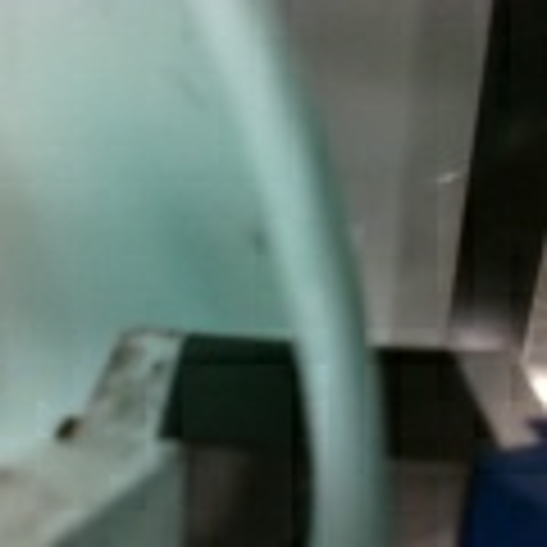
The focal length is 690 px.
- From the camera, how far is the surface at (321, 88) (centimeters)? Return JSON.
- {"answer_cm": 19.1}
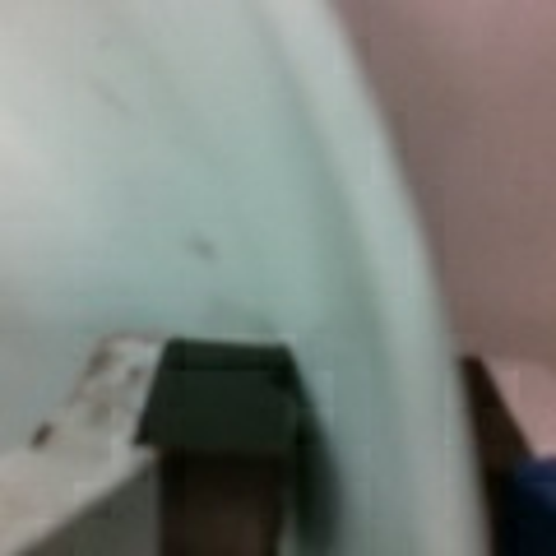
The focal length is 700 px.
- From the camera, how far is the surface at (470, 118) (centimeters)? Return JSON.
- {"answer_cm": 7.9}
